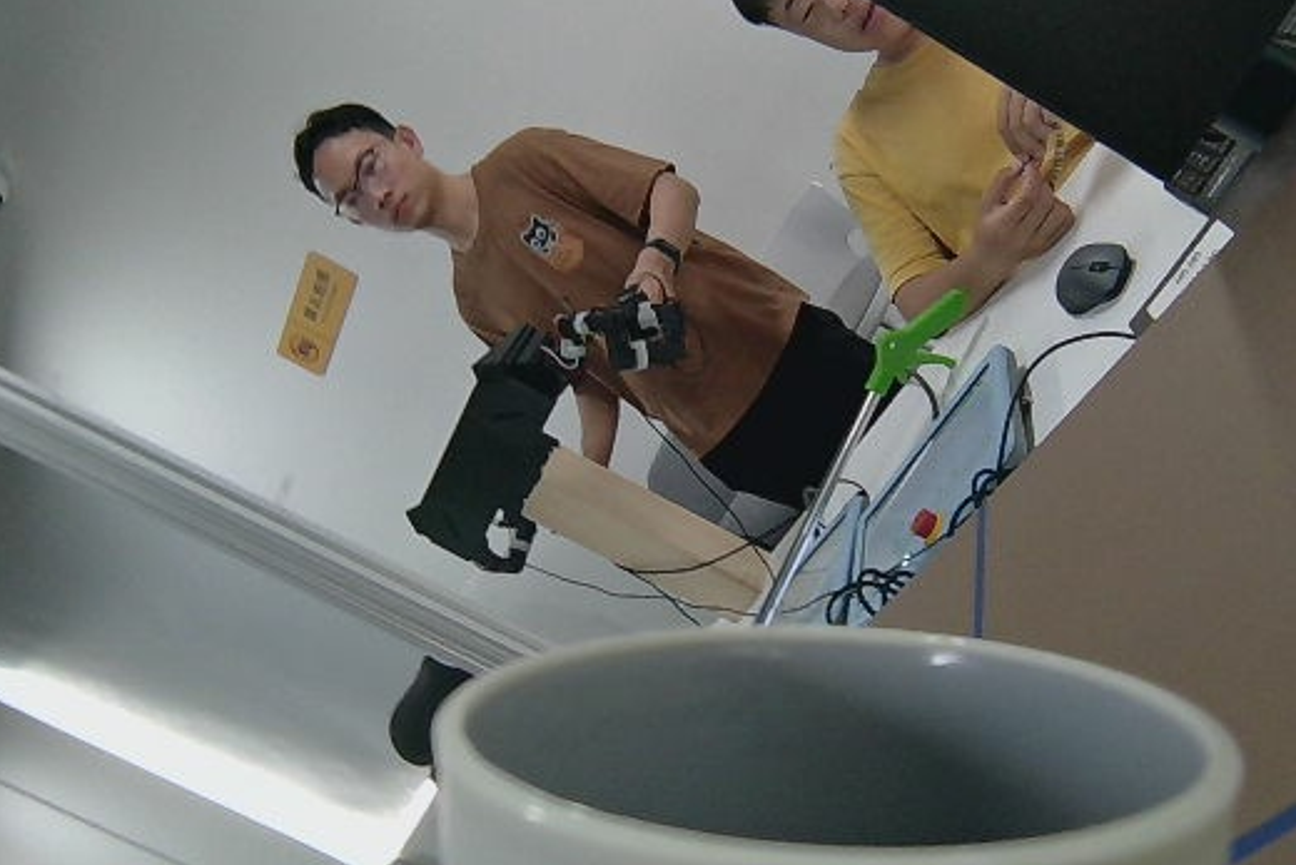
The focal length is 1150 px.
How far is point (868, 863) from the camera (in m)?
0.087
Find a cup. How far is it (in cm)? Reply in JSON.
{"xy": [738, 843], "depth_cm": 8.9}
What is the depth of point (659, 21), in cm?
263.0
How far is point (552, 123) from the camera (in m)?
2.808
